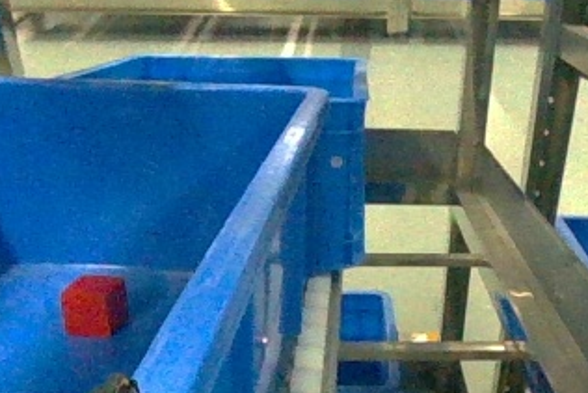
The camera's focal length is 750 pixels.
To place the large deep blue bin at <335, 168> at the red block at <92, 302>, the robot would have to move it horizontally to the left in the image.
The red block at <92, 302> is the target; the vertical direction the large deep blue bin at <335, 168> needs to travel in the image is down.
